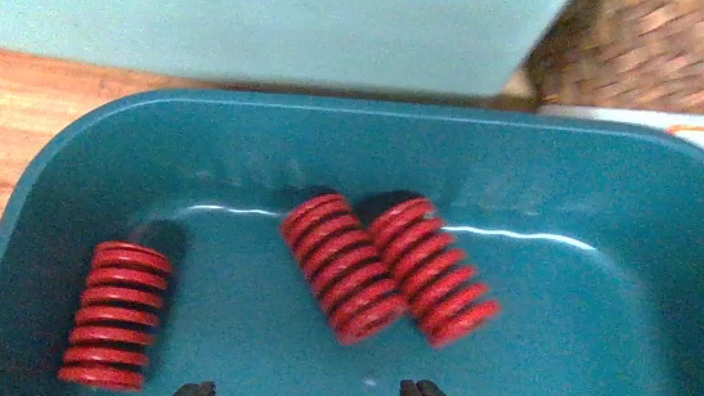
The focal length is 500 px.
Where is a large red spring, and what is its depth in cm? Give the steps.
Position in the image: (126, 283)
Endpoints: (98, 386), (135, 244)
Apparent size = sqrt((135 - 98)^2 + (386 - 244)^2) = 147 px
True size: about 5.3 cm
Depth = focal length * true size / apparent size = 500 * 5.3 / 147 = 18.0 cm
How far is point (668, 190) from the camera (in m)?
0.17
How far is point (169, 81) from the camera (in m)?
0.25
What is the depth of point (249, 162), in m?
0.20
